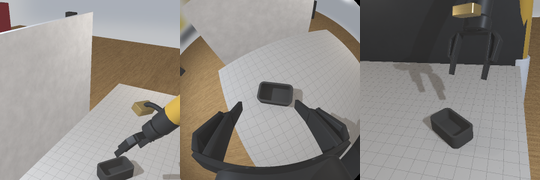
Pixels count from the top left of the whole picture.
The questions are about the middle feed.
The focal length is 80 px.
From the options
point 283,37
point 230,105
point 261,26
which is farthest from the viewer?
point 283,37

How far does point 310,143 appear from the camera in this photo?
24.3 centimetres

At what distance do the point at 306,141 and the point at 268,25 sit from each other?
2.542 ft

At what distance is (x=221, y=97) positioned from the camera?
3.333 feet

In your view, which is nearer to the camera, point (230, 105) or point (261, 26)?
point (230, 105)

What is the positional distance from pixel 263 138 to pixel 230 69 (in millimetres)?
367

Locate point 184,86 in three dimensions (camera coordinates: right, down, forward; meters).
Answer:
(-2.172, -0.104, 1.191)

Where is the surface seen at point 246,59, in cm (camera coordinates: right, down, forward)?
(-12.1, -16.7, 39.6)

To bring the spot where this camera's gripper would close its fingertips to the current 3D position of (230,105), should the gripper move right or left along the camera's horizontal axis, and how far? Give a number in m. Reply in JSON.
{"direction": "left", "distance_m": 0.170}

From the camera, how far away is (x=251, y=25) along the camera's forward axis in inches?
17.19

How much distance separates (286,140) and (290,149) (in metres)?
0.042

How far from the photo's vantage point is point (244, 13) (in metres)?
0.331

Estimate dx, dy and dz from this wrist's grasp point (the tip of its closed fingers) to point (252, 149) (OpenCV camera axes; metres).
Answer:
(-0.059, 0.206, 0.103)

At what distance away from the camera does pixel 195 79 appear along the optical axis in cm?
120.1

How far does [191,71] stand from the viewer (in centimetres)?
132.7

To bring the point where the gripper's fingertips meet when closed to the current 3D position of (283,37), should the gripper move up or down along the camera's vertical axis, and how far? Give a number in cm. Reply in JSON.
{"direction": "up", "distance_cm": 56.2}

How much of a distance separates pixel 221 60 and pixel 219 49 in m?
1.008

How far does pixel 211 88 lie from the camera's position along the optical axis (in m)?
1.080

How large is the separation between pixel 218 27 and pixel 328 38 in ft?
2.681

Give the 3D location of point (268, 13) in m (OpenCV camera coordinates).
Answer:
(0.010, -0.563, 0.399)

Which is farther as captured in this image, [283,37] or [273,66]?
[283,37]

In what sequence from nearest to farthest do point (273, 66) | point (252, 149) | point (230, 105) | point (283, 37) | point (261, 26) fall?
point (252, 149)
point (230, 105)
point (273, 66)
point (261, 26)
point (283, 37)

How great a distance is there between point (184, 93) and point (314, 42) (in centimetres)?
248.0

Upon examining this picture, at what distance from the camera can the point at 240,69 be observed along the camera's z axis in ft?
1.229

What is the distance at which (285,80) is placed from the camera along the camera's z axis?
1.108 ft

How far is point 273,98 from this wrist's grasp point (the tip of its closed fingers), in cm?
16.6
